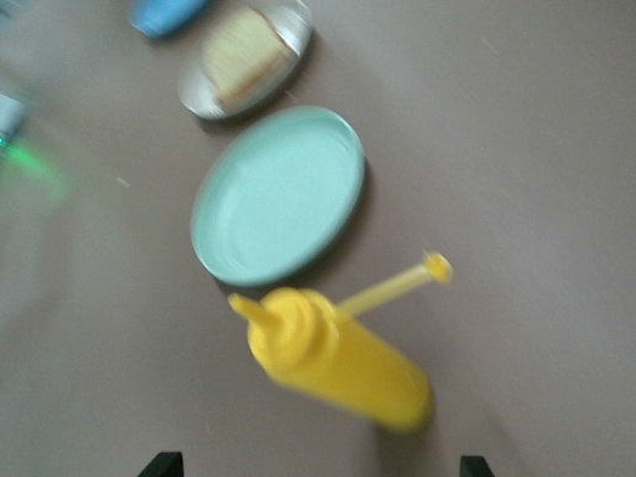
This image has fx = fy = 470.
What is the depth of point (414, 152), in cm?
43.2
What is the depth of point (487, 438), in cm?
30.3
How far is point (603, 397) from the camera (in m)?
0.28
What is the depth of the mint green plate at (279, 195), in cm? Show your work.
Physical size ≈ 19.6 cm
Opposite edges: (207, 268), (350, 125)
Size in the image = √((350 - 207)² + (268 - 125)²) = 202 px
Depth = focal length × physical size / size in the image = 470 × 19.6 / 202 = 45.6 cm
